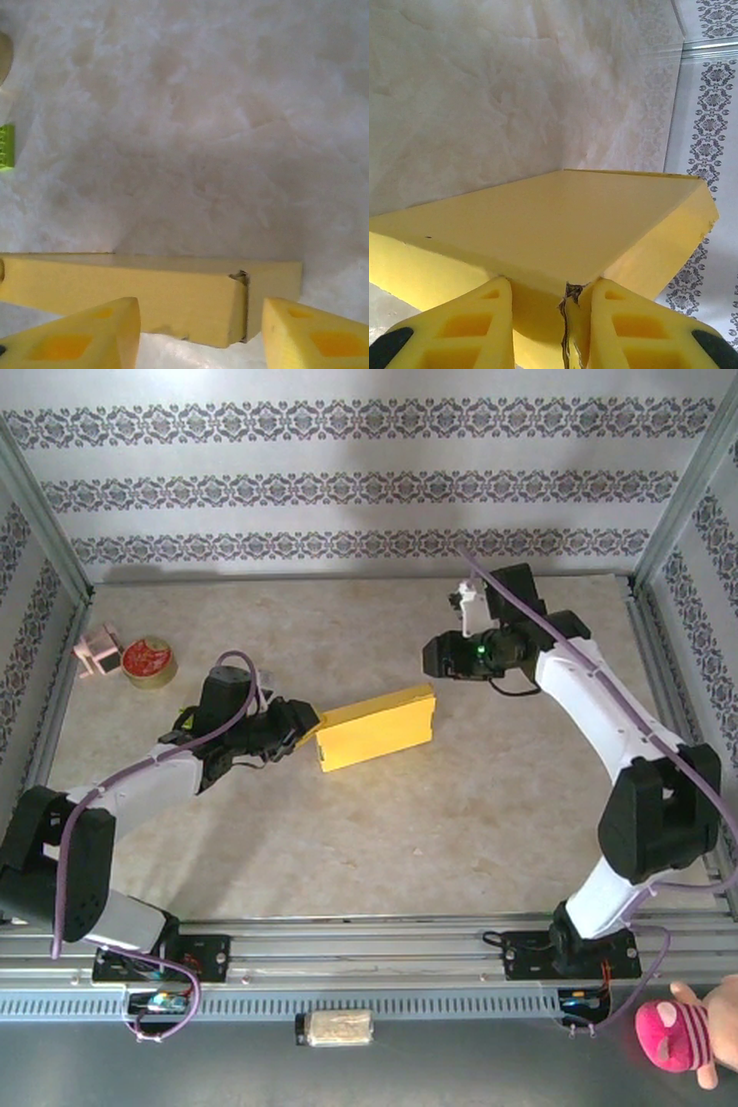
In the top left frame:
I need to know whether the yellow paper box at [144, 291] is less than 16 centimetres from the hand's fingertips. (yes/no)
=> yes
